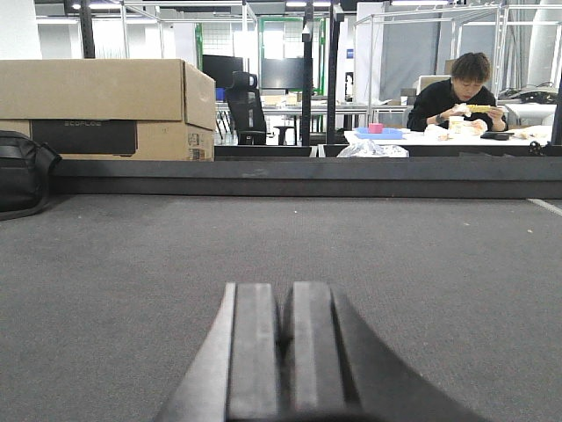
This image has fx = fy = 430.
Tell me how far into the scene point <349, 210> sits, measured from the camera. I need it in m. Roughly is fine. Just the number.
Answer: 0.83
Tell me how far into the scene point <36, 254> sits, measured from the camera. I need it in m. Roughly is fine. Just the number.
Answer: 0.63
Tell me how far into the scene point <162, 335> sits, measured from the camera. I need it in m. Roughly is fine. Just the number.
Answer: 0.43
